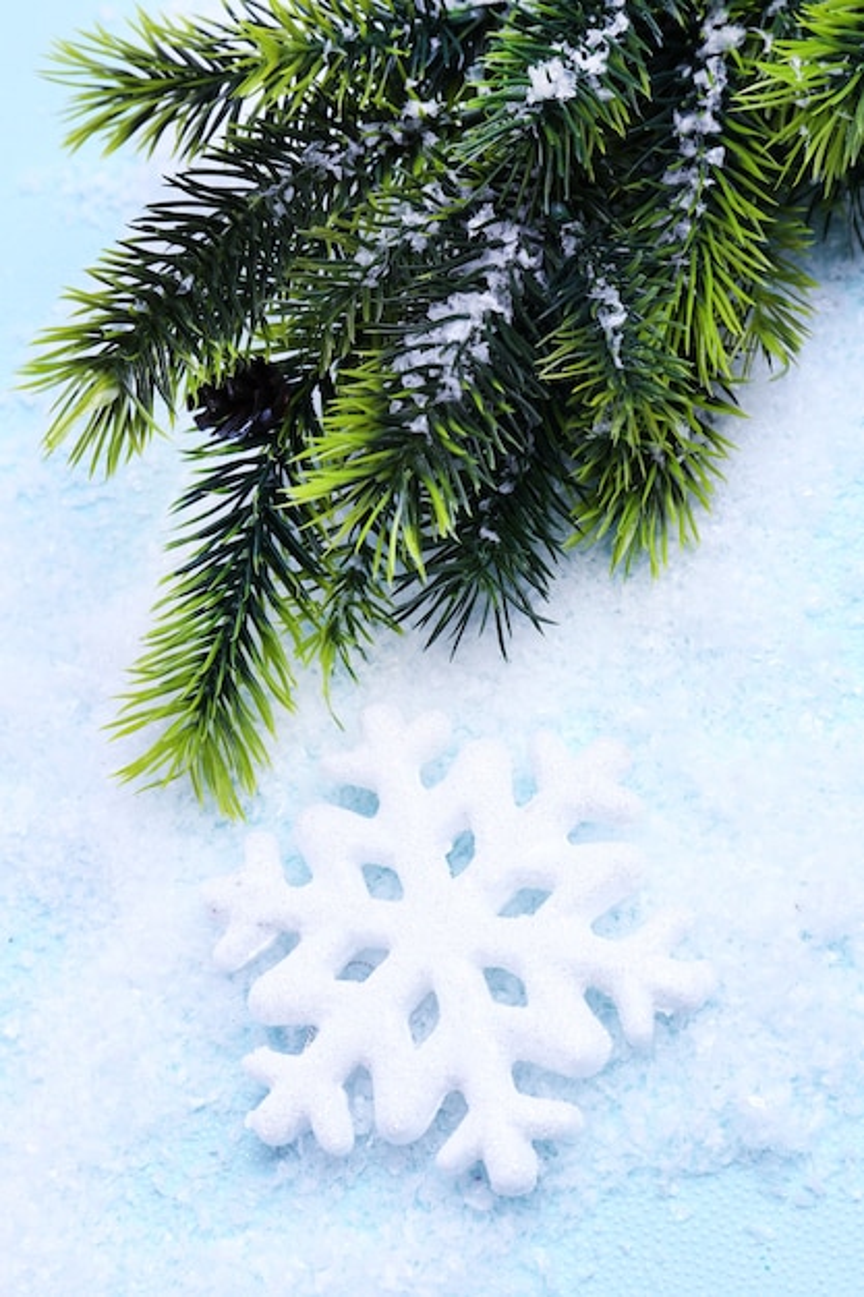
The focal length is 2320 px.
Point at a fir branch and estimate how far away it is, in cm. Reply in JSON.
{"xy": [228, 610], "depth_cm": 43.2}
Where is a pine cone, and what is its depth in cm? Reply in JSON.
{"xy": [243, 400], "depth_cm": 43.4}
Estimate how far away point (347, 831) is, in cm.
43.3
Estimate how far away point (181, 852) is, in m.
0.449
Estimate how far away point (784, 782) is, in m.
0.434
